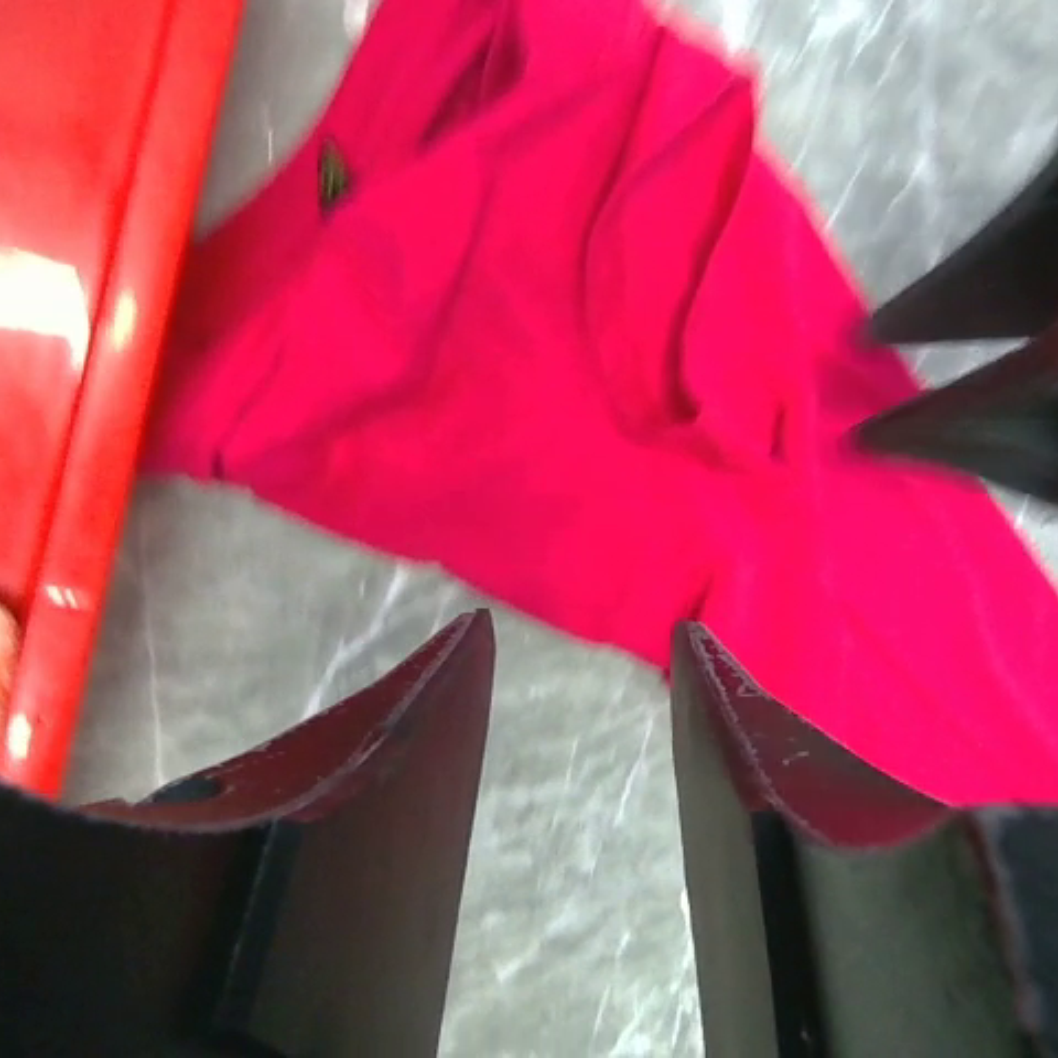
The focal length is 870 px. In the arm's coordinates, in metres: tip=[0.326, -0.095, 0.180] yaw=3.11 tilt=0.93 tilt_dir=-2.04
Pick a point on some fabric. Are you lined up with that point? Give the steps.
Fabric: pixel (556, 364)
Going straight down, the gripper lands at: (359, 554)
Offset right in the picture ~ 0.065 m
Offset up in the picture ~ 0.067 m
Picture right, in the arm's axes = (cos(yaw), sin(yaw)) = (cos(3.11), sin(3.11)) = (-1.000, 0.032)
Picture up, in the arm's axes = (-sin(yaw), cos(yaw)) = (-0.032, -1.000)
Move = offset right * picture right + offset up * picture up = 0.065 * (-1.000, 0.032) + 0.067 * (-0.032, -1.000) = (-0.067, -0.065) m
New position = tip + move = (0.326, -0.095) + (-0.067, -0.065) = (0.259, -0.160) m
Distance to move = sqrt((-0.067)**2 + (-0.065)**2) = 0.093 m
Lined up (within 0.02 m)? 0.093 >= 0.02, so no
